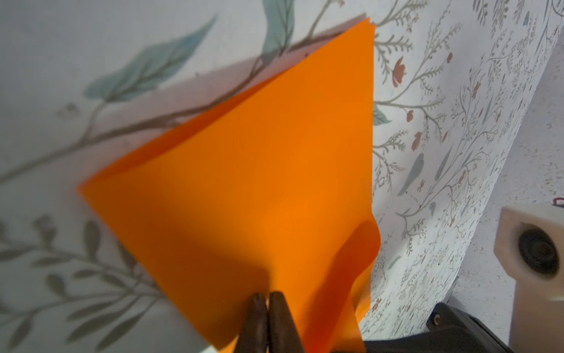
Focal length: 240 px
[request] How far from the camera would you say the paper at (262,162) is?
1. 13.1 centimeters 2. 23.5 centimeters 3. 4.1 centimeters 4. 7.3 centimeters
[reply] 4.
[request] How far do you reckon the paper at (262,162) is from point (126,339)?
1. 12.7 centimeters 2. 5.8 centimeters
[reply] 2.
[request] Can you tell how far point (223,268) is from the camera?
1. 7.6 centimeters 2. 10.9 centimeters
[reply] 1.
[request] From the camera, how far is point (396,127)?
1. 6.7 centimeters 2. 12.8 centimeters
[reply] 2.
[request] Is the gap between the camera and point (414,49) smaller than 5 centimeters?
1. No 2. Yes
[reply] 1.
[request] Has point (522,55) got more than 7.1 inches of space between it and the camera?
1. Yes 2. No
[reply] 1.
